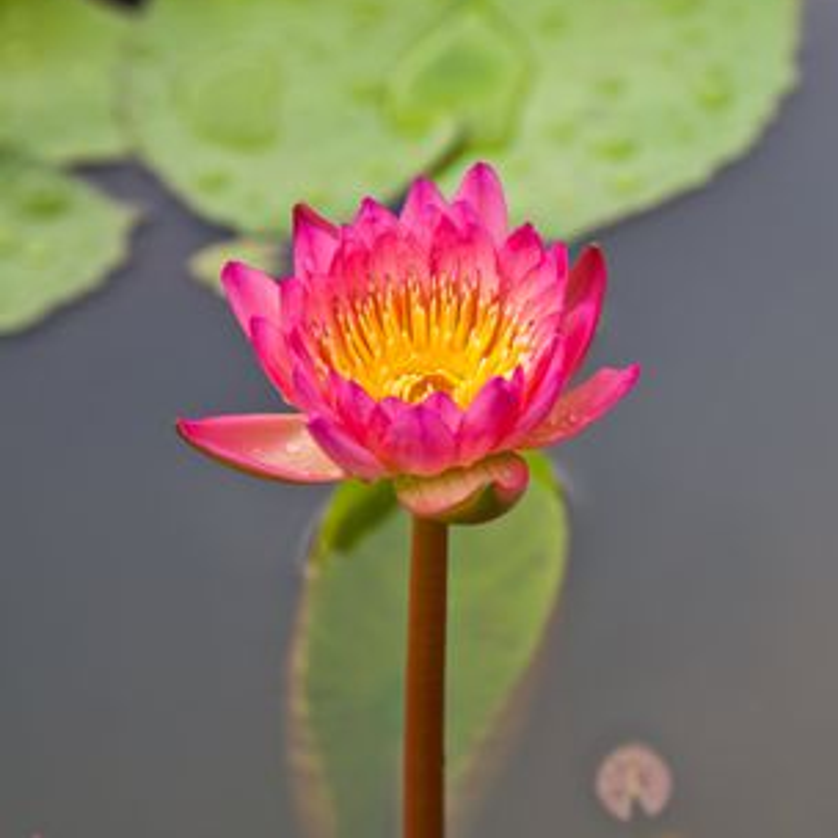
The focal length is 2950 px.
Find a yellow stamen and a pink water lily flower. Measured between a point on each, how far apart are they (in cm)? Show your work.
Yellow stamen: pixel (423, 340), depth ≈ 68.3 cm
Pink water lily flower: pixel (420, 354), depth ≈ 68.2 cm
Difference in the image plane ≈ 0.3 cm
Depth difference = 68.3 - 68.2 = 0.1 cm
Straight-line distance = √(difference in the image plane² + depth difference²) = √(0.3² + 0.1²) = 0.3 cm
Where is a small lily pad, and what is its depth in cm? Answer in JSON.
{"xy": [238, 252], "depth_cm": 93.7}
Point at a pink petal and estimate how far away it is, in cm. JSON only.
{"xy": [263, 447], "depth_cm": 67.7}
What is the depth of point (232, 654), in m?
0.835
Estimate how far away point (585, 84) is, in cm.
99.1
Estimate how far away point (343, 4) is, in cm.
102.1
